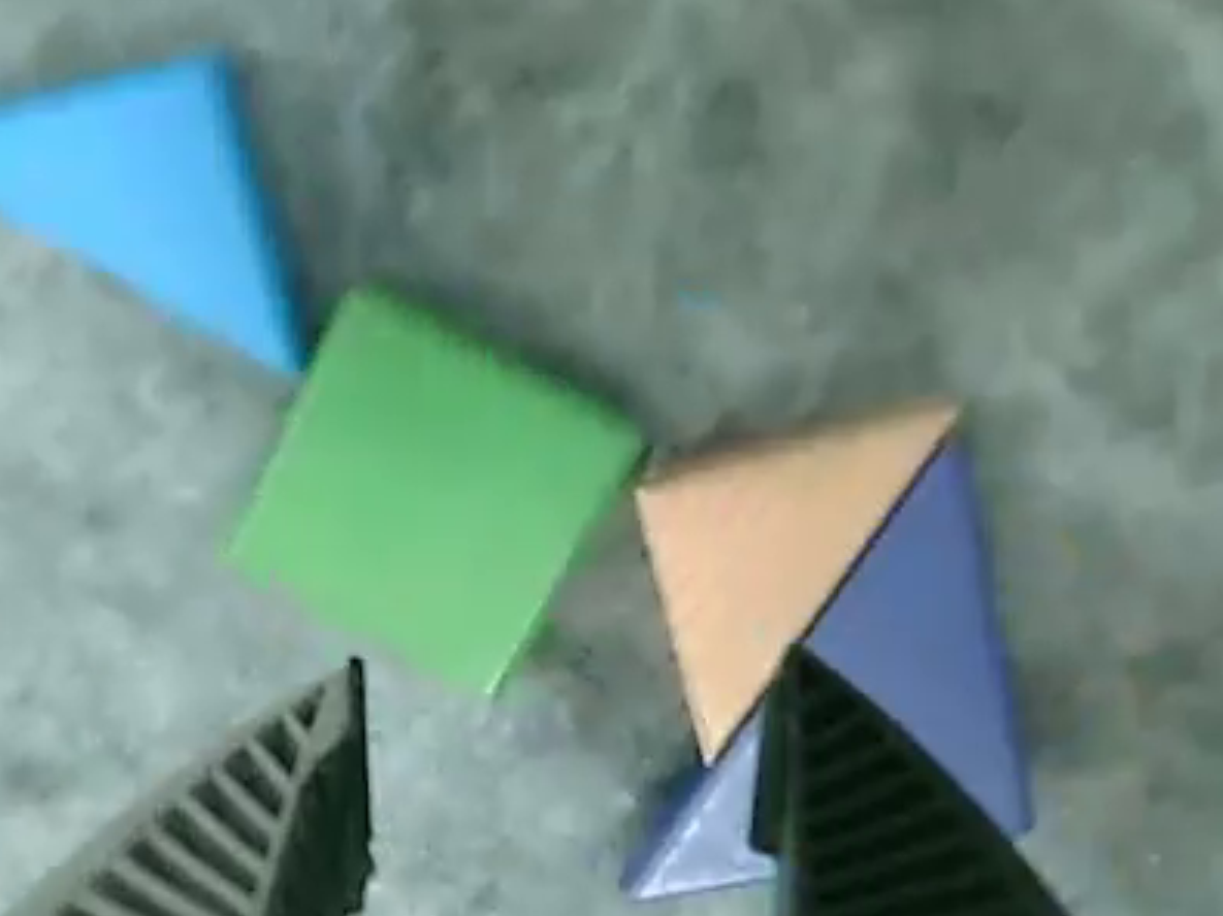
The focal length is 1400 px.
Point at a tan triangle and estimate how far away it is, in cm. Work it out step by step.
Position in the image: (781, 549)
Edges: (668, 467), (834, 586)
Size in the image = √((834 − 668)² + (586 − 467)²) = 204 px
Actual size ≈ 2.2 cm
Distance from the camera = focal length × actual size ÷ size in the image = 1400 × 2.2 ÷ 204 = 15.1 cm
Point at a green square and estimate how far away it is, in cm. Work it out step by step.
Position in the image: (431, 487)
Edges: (292, 421), (568, 568)
Size in the image = √((568 − 292)² + (568 − 421)²) = 313 px
Actual size ≈ 3.3 cm
Distance from the camera = focal length × actual size ÷ size in the image = 1400 × 3.3 ÷ 313 = 14.8 cm
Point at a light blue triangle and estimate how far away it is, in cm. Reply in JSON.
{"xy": [131, 174], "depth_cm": 13.7}
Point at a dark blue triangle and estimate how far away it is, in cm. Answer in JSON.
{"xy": [927, 666], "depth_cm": 15.0}
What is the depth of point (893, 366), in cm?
14.5
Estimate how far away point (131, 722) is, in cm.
16.5
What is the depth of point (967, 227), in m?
0.141
